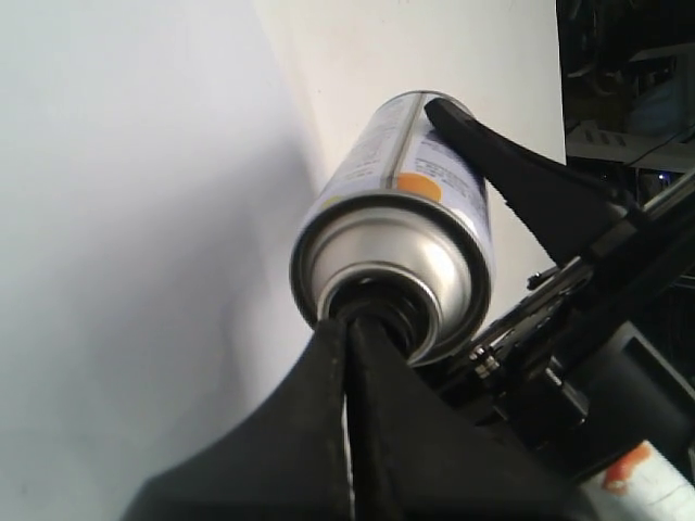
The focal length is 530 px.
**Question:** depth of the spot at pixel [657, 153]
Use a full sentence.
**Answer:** Measured from the camera, the spot at pixel [657, 153] is 86.2in away.

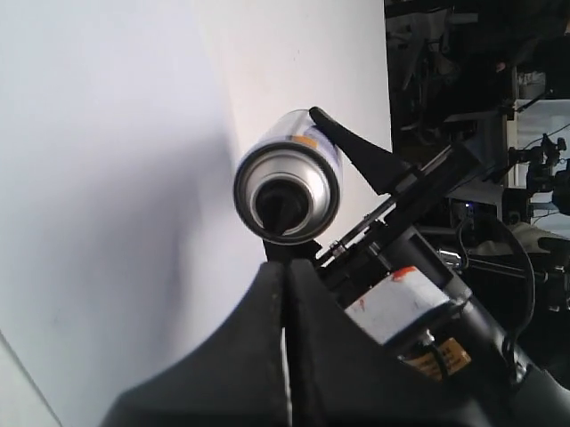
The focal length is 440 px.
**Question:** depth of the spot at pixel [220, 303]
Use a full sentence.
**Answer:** Measured from the camera, the spot at pixel [220, 303] is 13.8in away.

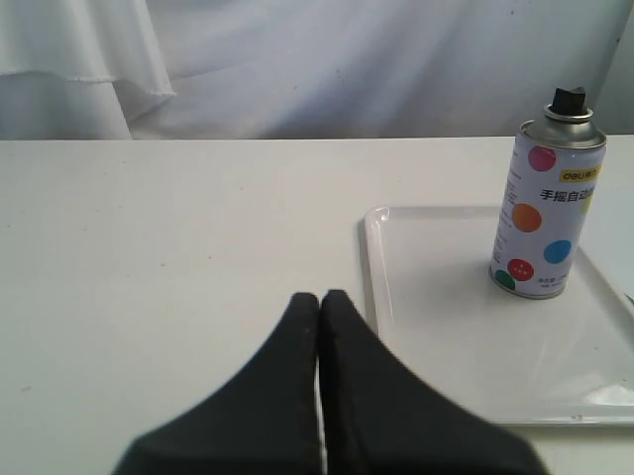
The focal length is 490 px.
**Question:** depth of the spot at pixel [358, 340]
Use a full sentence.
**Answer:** Measured from the camera, the spot at pixel [358, 340] is 3.6in away.

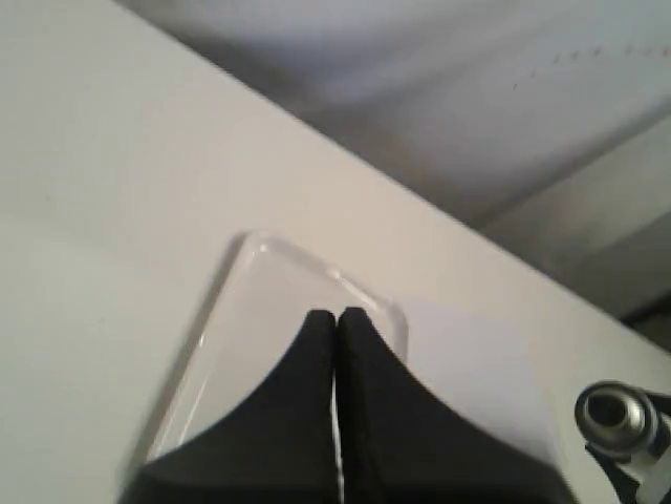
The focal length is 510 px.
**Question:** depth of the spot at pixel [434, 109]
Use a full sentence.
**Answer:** Measured from the camera, the spot at pixel [434, 109] is 31.5in away.

